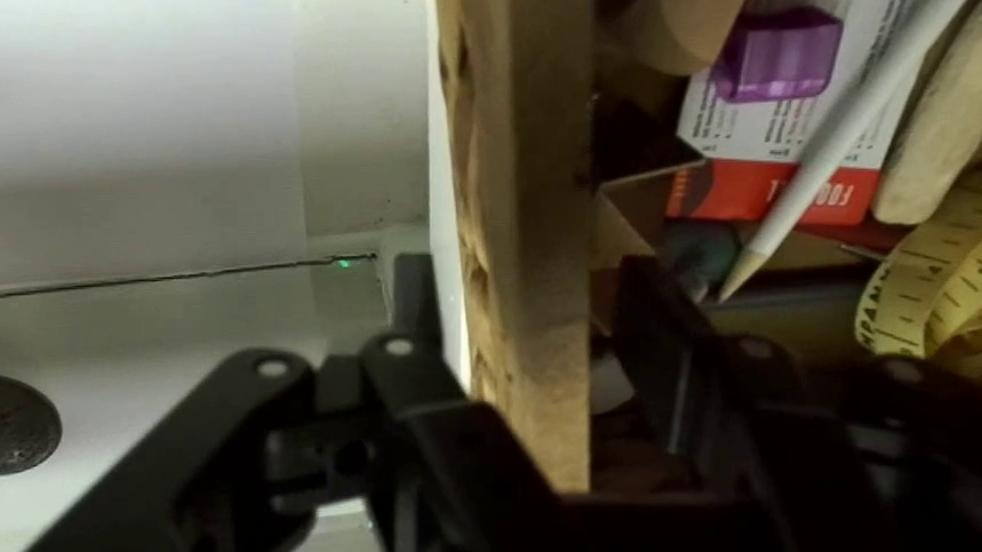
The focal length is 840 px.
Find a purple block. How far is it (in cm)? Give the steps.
Location: (783, 55)
Edge pixels: (774, 11), (781, 100)
Size in pixels = sqrt((781 - 774)^2 + (100 - 11)^2) = 89 px
Real size: about 2.1 cm
Depth = focal length * real size / size in pixels = 840 * 2.1 / 89 = 19.8 cm
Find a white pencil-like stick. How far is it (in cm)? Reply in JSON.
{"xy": [915, 48], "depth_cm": 20.9}
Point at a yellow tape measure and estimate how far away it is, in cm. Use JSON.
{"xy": [949, 288], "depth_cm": 23.1}
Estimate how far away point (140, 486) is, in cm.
9.5
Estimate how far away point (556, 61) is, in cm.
10.2
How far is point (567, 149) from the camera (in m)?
0.109
